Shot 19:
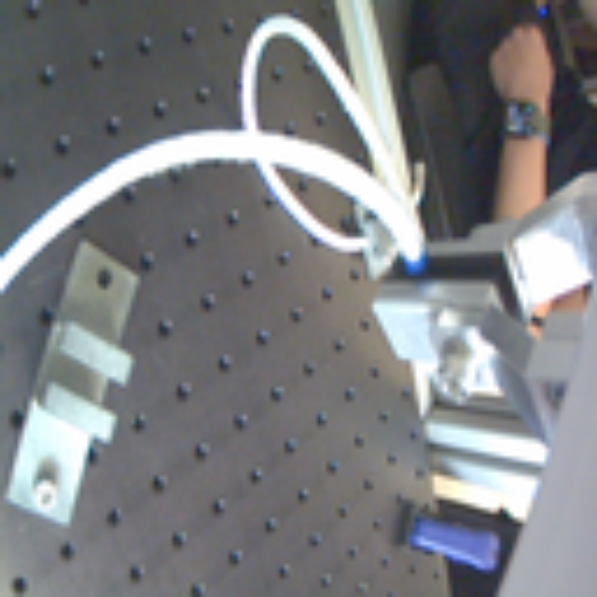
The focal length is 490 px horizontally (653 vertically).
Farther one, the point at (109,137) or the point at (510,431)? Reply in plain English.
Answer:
Farther: the point at (510,431)
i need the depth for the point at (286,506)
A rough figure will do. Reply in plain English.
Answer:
The camera is 26 cm from the point at (286,506).
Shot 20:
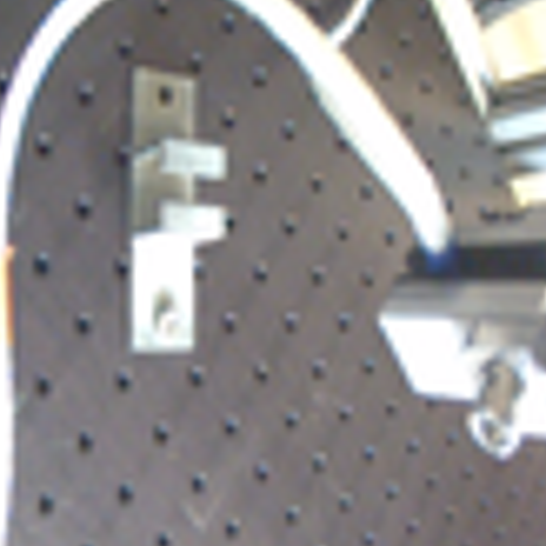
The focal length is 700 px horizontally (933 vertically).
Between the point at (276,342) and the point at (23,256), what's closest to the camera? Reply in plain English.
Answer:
The point at (23,256), it seems.
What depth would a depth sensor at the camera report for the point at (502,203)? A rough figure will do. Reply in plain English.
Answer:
Maybe 45 cm.
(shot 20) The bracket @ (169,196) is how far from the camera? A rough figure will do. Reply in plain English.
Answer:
It's 29 cm away.
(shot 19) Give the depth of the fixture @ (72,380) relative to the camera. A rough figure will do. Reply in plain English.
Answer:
19 cm, roughly.
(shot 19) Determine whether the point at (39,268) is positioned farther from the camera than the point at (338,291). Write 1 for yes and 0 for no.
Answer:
0
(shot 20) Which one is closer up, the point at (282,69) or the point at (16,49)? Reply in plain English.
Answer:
The point at (16,49) is nearer.
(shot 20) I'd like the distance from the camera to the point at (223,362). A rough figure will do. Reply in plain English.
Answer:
About 31 cm.
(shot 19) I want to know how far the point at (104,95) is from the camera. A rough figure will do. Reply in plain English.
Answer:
Maybe 20 cm.
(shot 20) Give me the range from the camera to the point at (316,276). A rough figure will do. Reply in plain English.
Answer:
I'd estimate 35 cm.
